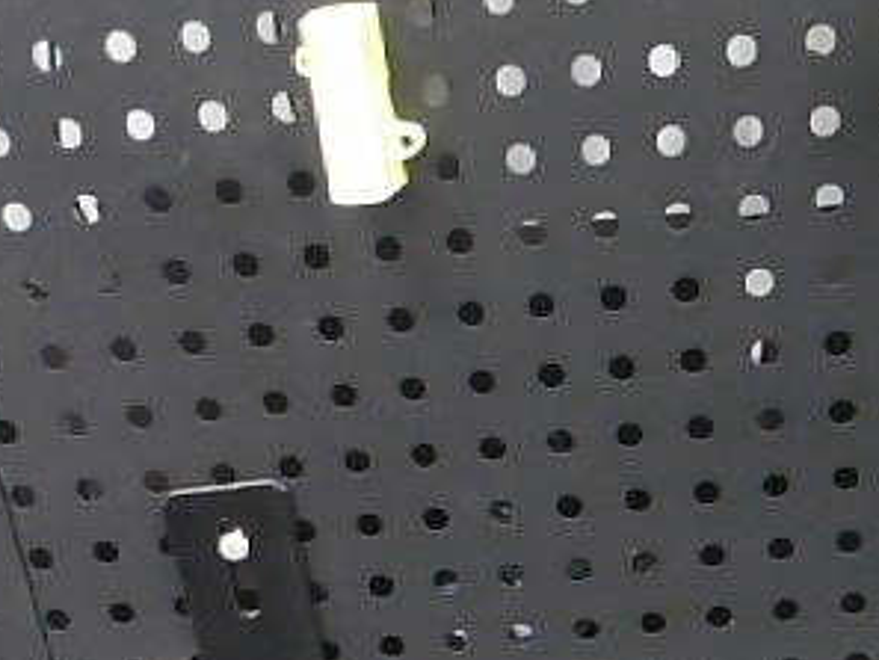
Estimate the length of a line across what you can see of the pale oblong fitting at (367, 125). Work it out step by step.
True span ≈ 3.9 cm
Edges: (337, 5), (386, 200)
Span in pixels = sqrt((386 - 337)^2 + (200 - 5)^2) = 201 px
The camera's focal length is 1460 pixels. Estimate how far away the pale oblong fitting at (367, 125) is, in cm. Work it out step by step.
Depth = focal length * true span / span in pixels = 1460 * 3.9 / 201 = 28.3 cm
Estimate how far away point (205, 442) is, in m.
0.339
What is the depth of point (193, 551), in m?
0.347
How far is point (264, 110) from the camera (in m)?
0.310
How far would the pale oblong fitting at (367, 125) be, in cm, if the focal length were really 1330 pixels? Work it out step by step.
Depth = focal length * true span / span in pixels = 1330 * 3.9 / 201 = 25.8 cm
